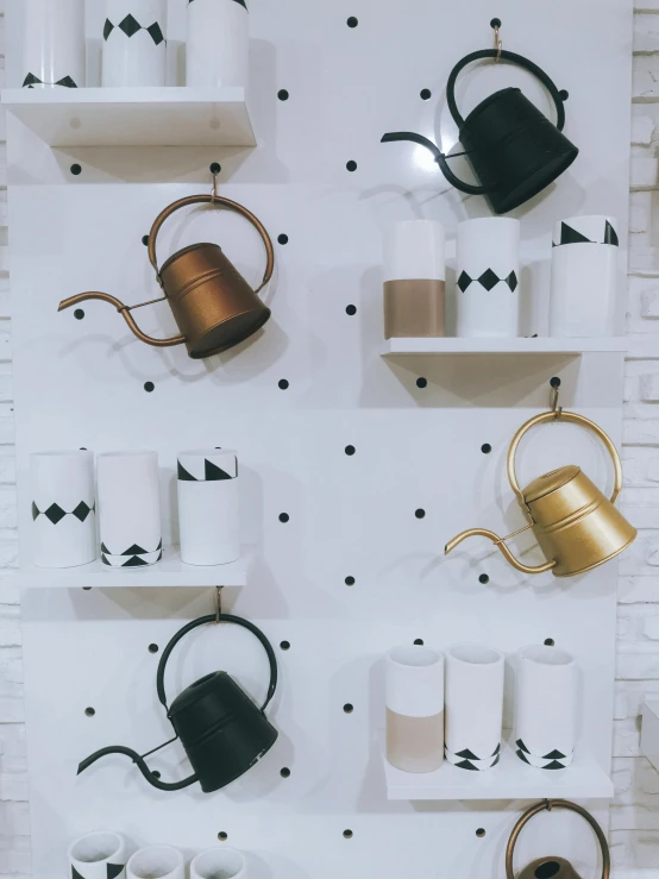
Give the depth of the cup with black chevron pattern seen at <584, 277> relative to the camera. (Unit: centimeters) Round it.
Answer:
115 cm
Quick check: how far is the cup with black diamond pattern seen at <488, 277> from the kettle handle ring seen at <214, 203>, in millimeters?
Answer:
351 mm
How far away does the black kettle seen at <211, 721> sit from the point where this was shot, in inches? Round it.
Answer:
47 in
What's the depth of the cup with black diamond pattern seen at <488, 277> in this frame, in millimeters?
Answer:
1163 mm
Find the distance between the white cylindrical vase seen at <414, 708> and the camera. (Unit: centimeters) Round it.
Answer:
121 cm
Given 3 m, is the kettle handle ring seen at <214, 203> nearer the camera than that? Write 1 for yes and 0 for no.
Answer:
1
